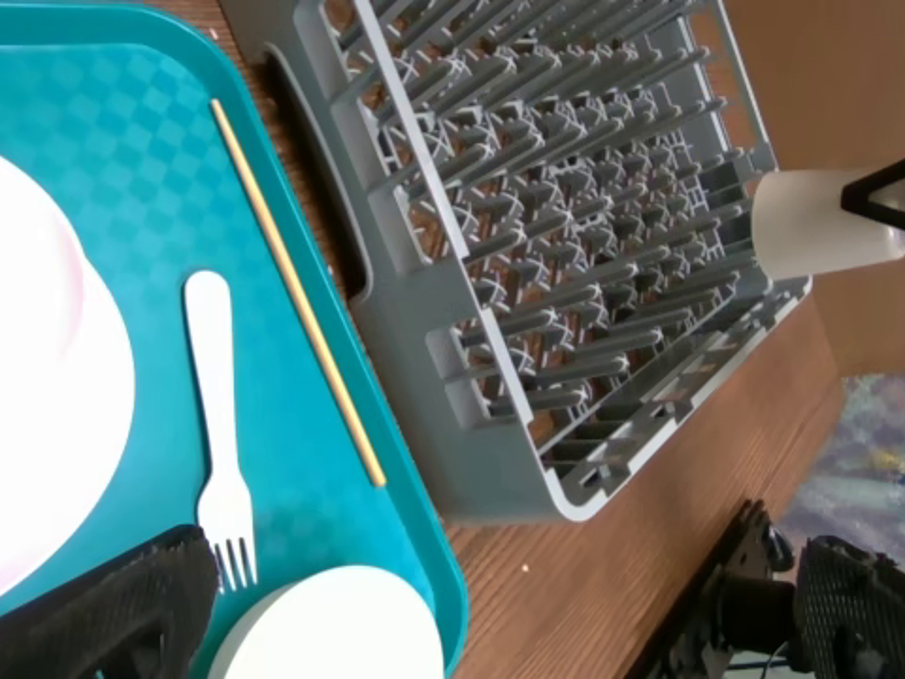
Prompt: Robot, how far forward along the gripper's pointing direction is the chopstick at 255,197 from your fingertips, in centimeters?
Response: 27.4 centimeters

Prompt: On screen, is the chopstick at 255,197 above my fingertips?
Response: Yes

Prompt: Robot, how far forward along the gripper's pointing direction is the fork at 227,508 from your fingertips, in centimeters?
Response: 16.4 centimeters

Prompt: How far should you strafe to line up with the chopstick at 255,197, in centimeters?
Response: Left by 14.2 centimeters

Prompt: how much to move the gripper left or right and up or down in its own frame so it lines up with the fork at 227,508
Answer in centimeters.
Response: Left by 13.9 centimeters and down by 13.5 centimeters

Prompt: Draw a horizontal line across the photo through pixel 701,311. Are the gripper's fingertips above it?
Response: No

